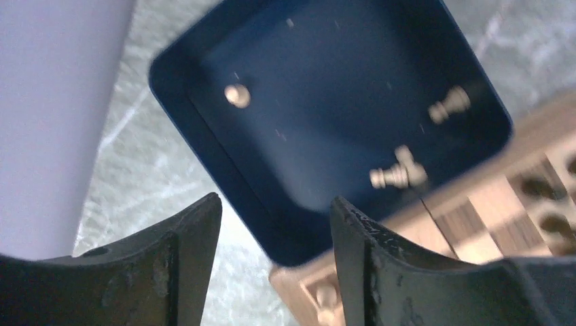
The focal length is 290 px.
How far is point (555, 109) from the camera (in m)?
0.208
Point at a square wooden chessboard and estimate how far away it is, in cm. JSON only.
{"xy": [500, 214], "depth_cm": 21.6}
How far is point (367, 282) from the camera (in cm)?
7.8
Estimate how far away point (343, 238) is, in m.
0.111
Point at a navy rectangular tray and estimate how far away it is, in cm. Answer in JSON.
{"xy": [344, 64], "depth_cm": 23.6}
